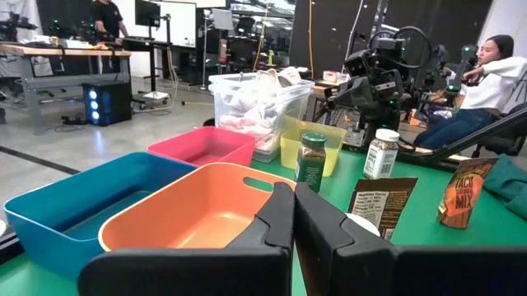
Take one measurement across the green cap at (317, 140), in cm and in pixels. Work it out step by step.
Real span ≈ 4.4 cm
Endpoints: (301, 140), (327, 140)
Span in pixels = 327 − 301 = 26 px
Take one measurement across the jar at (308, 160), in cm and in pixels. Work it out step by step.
Real span ≈ 4.7 cm
Endpoints: (297, 159), (324, 163)
Span in pixels = √((324 − 297)² + (163 − 159)²) = 27 px
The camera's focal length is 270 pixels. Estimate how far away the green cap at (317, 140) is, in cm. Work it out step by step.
Depth = focal length × real span ÷ span in pixels = 270 × 4.4 ÷ 26 = 45.7 cm
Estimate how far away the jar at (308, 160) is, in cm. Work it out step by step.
Depth = focal length × real span ÷ span in pixels = 270 × 4.7 ÷ 27 = 47.0 cm
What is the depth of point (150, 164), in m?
0.433
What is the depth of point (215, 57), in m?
3.727
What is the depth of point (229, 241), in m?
0.352
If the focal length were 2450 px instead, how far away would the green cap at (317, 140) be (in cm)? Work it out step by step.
Depth = focal length × real span ÷ span in pixels = 2450 × 4.4 ÷ 26 = 414.6 cm
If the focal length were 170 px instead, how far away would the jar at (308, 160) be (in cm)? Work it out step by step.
Depth = focal length × real span ÷ span in pixels = 170 × 4.7 ÷ 27 = 29.6 cm
